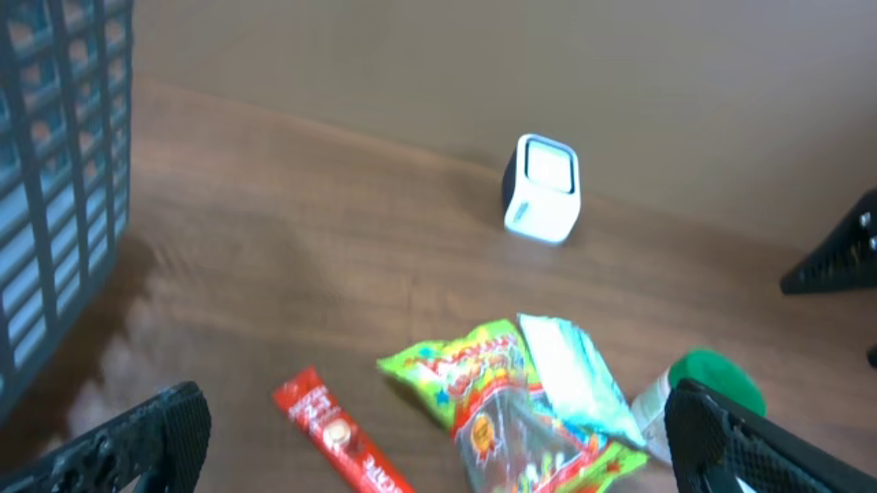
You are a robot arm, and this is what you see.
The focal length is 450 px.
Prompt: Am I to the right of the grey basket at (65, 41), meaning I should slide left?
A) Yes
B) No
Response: A

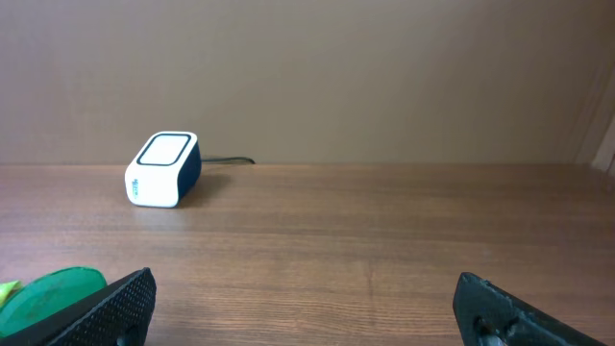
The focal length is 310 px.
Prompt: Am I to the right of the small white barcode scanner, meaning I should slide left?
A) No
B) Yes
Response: B

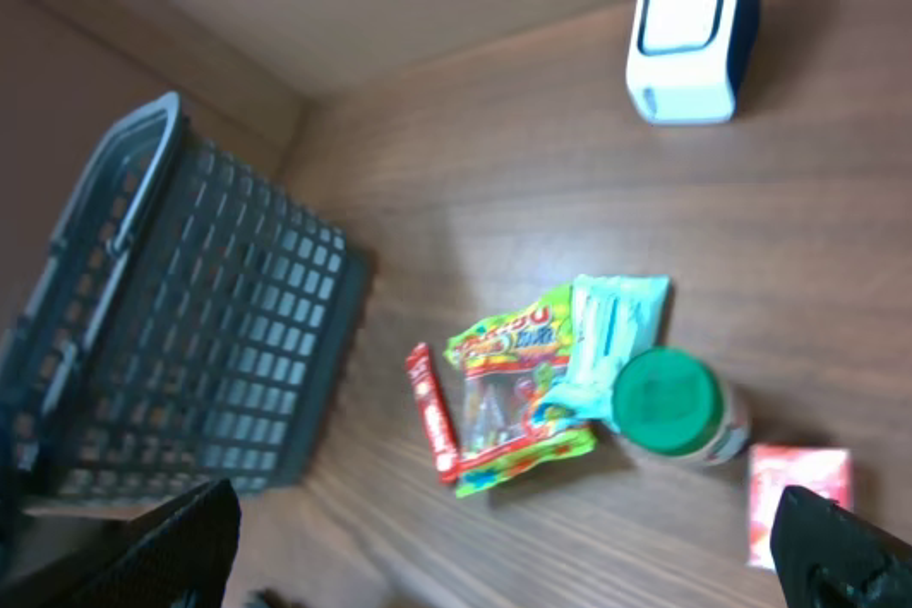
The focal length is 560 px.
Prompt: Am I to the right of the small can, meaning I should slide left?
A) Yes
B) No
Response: B

